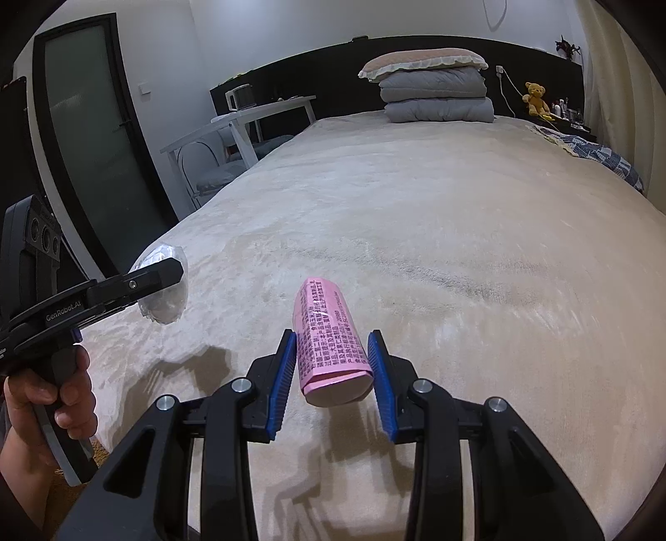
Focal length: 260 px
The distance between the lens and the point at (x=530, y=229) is 10.4 inches.
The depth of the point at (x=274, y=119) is 67.9 inches.
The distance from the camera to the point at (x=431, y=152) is 22.3 inches.
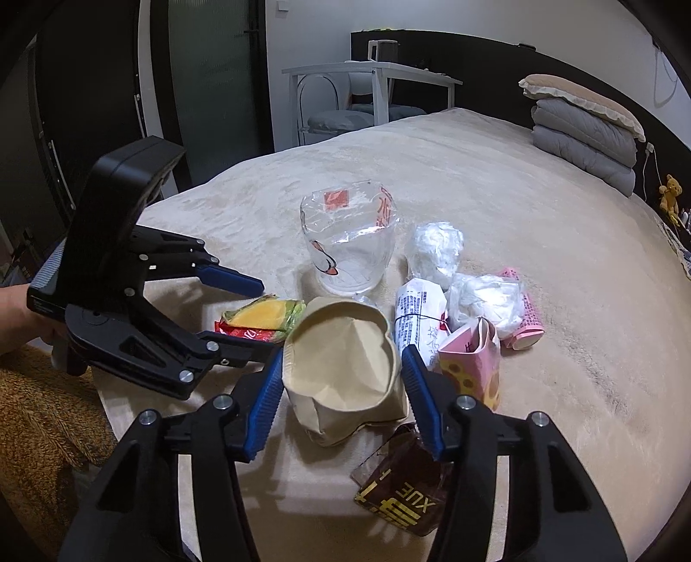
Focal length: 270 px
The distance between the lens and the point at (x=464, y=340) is 5.5 inches.
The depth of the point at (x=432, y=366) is 5.6 inches.
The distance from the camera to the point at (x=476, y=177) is 16.0 inches.
